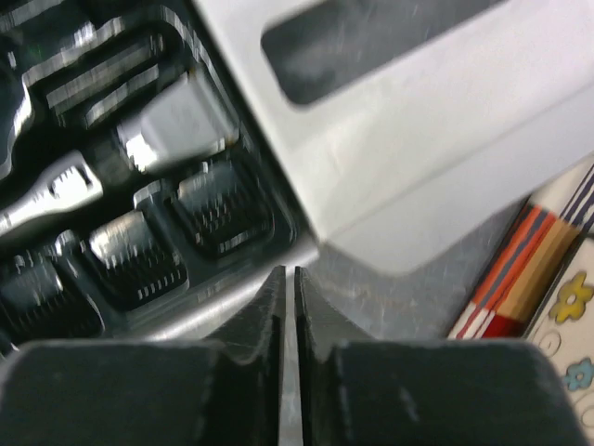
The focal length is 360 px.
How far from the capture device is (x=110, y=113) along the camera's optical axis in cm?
19.1

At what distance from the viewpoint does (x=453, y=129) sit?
0.701ft

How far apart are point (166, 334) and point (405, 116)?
18.8 centimetres

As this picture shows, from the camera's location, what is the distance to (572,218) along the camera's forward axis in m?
0.295

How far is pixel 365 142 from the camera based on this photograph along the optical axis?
8.00 inches

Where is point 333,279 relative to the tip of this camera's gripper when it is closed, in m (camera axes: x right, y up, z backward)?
(0.032, -0.023, -0.139)

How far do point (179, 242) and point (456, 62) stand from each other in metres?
0.190

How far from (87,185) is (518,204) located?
0.308 meters

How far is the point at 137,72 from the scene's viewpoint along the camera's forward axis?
0.187 metres

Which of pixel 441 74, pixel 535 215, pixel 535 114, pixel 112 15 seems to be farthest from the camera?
pixel 535 215

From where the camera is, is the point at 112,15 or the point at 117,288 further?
the point at 117,288

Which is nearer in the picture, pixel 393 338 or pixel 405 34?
pixel 405 34

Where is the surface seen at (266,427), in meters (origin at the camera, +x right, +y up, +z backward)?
(-0.005, -0.037, -0.066)

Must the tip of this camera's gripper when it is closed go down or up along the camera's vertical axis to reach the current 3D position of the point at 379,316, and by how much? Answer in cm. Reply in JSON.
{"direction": "down", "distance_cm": 5.6}

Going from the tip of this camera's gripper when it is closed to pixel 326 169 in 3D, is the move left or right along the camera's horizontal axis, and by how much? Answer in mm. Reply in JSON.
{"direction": "right", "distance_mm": 19}

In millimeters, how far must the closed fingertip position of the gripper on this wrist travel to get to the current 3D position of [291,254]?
67

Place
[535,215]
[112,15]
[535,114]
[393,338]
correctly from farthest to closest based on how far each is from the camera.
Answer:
[393,338], [535,215], [535,114], [112,15]

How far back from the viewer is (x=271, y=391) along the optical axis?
0.061 metres

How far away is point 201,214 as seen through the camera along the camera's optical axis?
20.8cm

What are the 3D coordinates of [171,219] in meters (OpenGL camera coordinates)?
(-0.071, 0.002, -0.207)

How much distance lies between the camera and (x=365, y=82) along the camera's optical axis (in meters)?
0.196

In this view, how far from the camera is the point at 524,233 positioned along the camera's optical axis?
0.284 metres

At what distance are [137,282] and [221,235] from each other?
0.059 meters

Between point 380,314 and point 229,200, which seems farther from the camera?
point 380,314

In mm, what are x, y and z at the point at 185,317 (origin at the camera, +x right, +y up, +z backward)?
(-66, -56, -216)

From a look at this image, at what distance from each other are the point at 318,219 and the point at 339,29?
130mm

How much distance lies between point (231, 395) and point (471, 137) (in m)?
0.221
